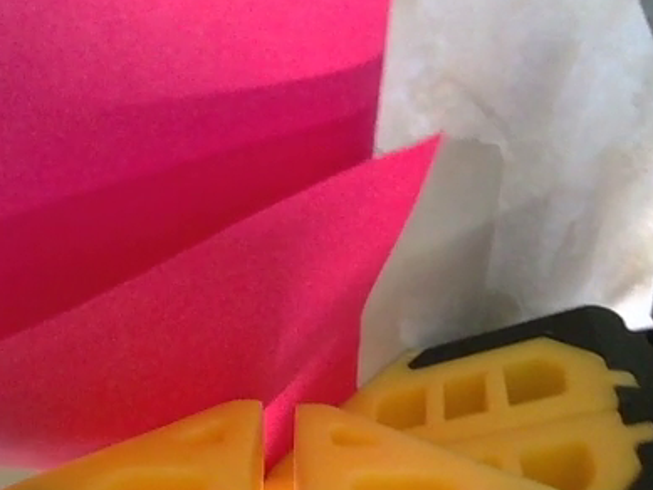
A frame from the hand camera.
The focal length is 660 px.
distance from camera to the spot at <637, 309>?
204 millimetres
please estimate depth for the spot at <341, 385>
118 millimetres
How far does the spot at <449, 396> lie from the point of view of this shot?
110 millimetres
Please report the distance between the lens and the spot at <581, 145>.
146 millimetres
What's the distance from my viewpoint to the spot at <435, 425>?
102 millimetres
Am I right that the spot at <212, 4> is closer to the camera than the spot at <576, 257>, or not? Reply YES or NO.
YES
